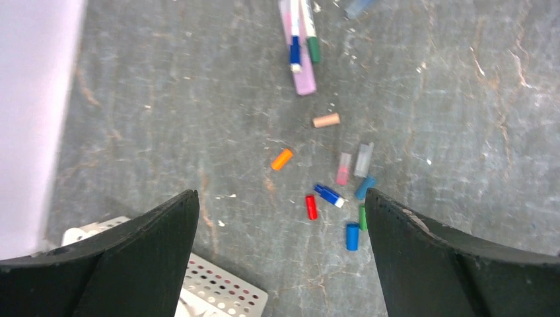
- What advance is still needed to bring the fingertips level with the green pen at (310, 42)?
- 24.4 cm
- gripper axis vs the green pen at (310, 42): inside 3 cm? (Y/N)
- N
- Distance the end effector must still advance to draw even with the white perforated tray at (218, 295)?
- 1.6 cm
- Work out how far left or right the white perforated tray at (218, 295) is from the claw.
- left 8.2 cm
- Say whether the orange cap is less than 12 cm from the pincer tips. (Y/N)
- N
